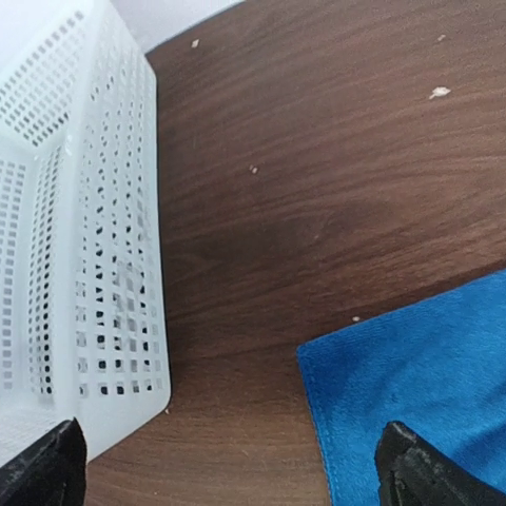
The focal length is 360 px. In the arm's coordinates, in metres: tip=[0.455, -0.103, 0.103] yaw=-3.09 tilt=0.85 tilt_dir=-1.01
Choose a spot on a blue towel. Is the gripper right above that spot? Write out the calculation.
Blue towel: pixel (458, 364)
Spot straight below the gripper: (314, 411)
Offset right in the image: about 0.073 m
Offset up in the image: about 0.019 m
Image right, in the arm's axes = (cos(yaw), sin(yaw)) = (cos(-3.09), sin(-3.09)) = (-0.999, -0.052)
Image up, in the arm's axes = (-sin(yaw), cos(yaw)) = (0.052, -0.999)
Move = offset right * image right + offset up * image up = 0.073 * (-0.999, -0.052) + 0.019 * (0.052, -0.999) = (-0.072, -0.023) m
New position = tip + move = (0.455, -0.103) + (-0.072, -0.023) = (0.383, -0.126) m
Length of the move = sqrt((-0.072)^2 + (-0.023)^2) = 0.076 m
Lined up (within 0.02 m)? 0.076 >= 0.02, so no
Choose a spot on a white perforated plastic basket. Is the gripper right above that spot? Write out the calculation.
White perforated plastic basket: pixel (43, 331)
Spot straight below the gripper: (314, 411)
Offset right in the image: about -0.240 m
Offset up in the image: about 0.047 m
Image right, in the arm's axes = (cos(yaw), sin(yaw)) = (cos(-3.09), sin(-3.09)) = (-0.999, -0.052)
Image up, in the arm's axes = (-sin(yaw), cos(yaw)) = (0.052, -0.999)
Move = offset right * image right + offset up * image up = -0.240 * (-0.999, -0.052) + 0.047 * (0.052, -0.999) = (0.242, -0.034) m
New position = tip + move = (0.455, -0.103) + (0.242, -0.034) = (0.697, -0.137) m
Length of the move = sqrt(0.242^2 + (-0.034)^2) = 0.244 m
Lined up (within 0.02 m)? 0.244 >= 0.02, so no
